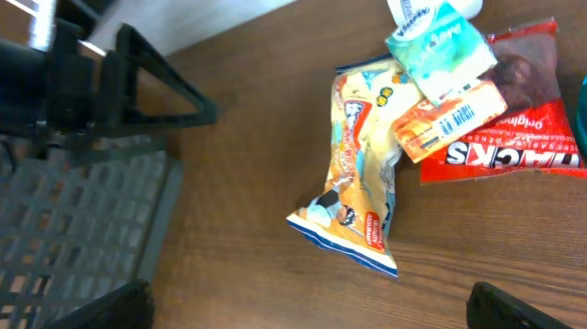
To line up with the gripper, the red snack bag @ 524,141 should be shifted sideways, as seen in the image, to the left.
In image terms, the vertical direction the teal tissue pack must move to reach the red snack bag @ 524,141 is down.
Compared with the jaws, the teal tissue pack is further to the right in the image.
